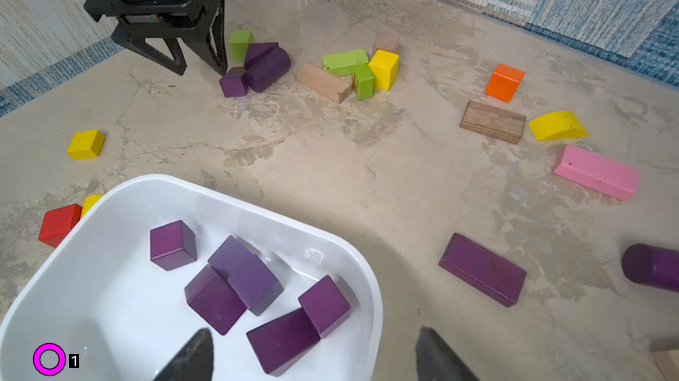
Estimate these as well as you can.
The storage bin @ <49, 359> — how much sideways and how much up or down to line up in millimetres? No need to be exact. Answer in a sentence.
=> Translate 198 mm to the left and 119 mm down.
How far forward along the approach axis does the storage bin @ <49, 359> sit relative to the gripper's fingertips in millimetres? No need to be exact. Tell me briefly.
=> Around 77 mm to go.
